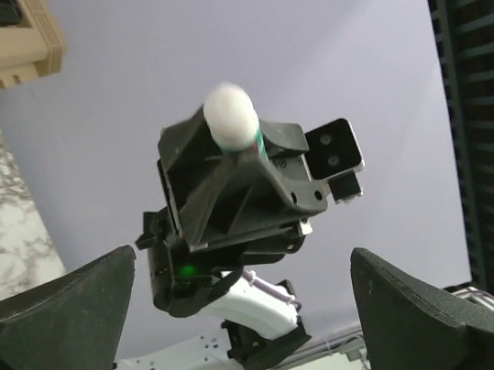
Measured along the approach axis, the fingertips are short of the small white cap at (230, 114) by 0.051m.
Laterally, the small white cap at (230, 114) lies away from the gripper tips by 0.006m left.
